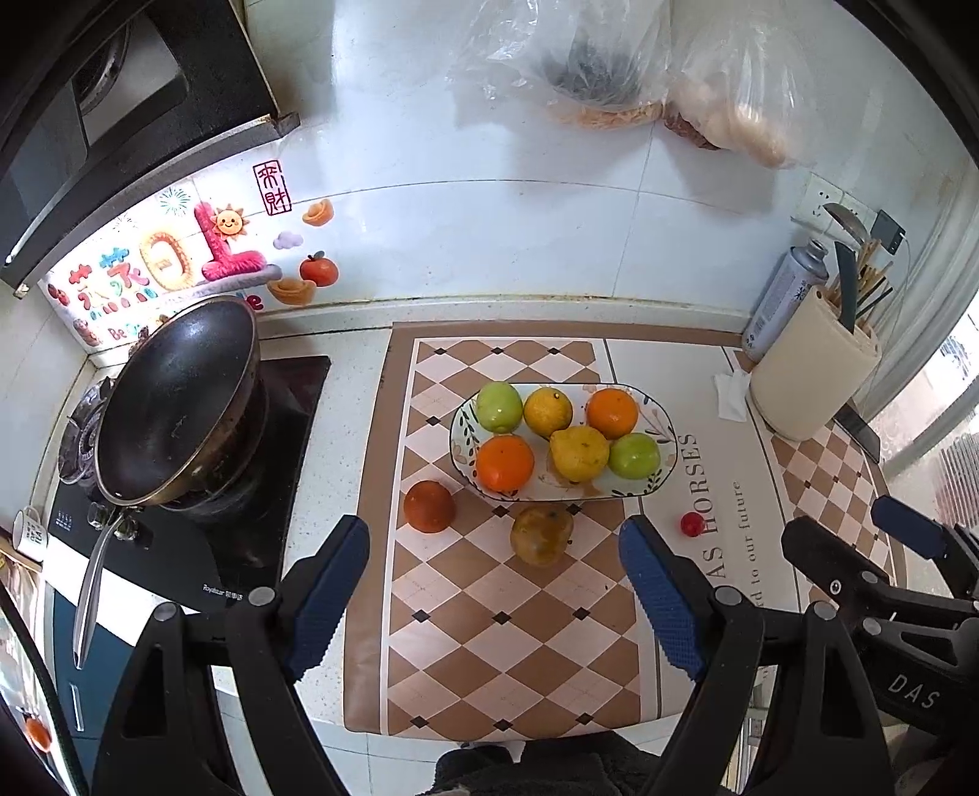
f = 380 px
the oval patterned plate distance to camera:
43.4 centimetres.
Distance (the brownish-yellow fruit @ (542, 534), the oval patterned plate @ (668, 441)):
21.4 centimetres.
more remote of the brownish-yellow fruit @ (542, 534) and the black wok:
The black wok.
width of the dark red fruit @ (429, 504) in scene:
5.6 centimetres.
